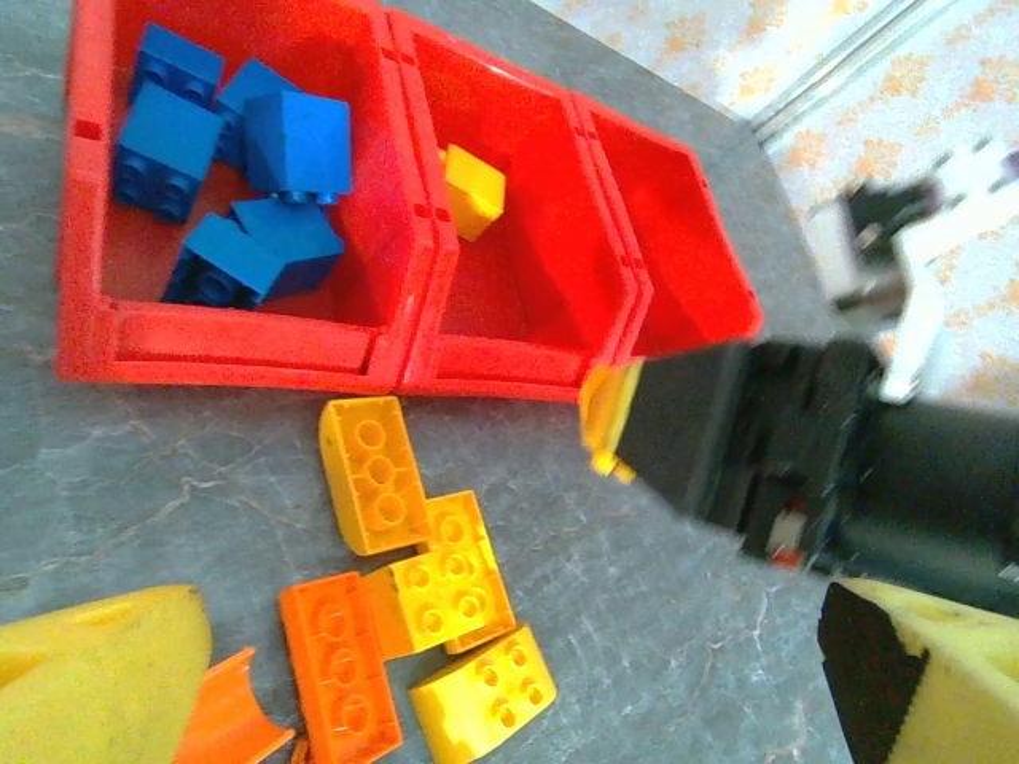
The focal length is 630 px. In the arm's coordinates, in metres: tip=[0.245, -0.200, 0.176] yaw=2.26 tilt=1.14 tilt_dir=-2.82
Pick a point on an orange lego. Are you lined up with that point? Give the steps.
Orange lego: pixel (347, 709)
Spot straight below the gripper: (221, 696)
Offset right in the picture ≈ 0.044 m
Offset up in the picture ≈ 0.000 m
Picture right, in the arm's axes = (cos(yaw), sin(yaw)) = (cos(2.26), sin(2.26)) = (-0.636, 0.772)
Picture up, in the arm's axes = (-sin(yaw), cos(yaw)) = (-0.772, -0.636)
Move = offset right × picture right + offset up × picture up = 0.044 × (-0.636, 0.772) + 0.000 × (-0.772, -0.636) = (-0.028, 0.034) m
Target = tip + move = (0.245, -0.200) + (-0.028, 0.034) = (0.217, -0.166) m
Length of the move = √((-0.028)² + 0.034²) = 0.044 m
Lined up (within 0.02 m)? 0.044 ≥ 0.02, so no
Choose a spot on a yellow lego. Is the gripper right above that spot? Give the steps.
Yellow lego: pixel (494, 691)
Spot straight below the gripper: (221, 696)
Offset right in the picture ≈ 0.101 m
Offset up in the picture ≈ 0.008 m
Picture right, in the arm's axes = (cos(yaw), sin(yaw)) = (cos(2.26), sin(2.26)) = (-0.636, 0.772)
Picture up, in the arm's axes = (-sin(yaw), cos(yaw)) = (-0.772, -0.636)
Move = offset right × picture right + offset up × picture up = 0.101 × (-0.636, 0.772) + 0.008 × (-0.772, -0.636) = (-0.070, 0.073) m
Target = tip + move = (0.245, -0.200) + (-0.070, 0.073) = (0.175, -0.127) m
Length of the move = √((-0.070)² + 0.073²) = 0.101 m
Lined up (within 0.02 m)? 0.101 ≥ 0.02, so no
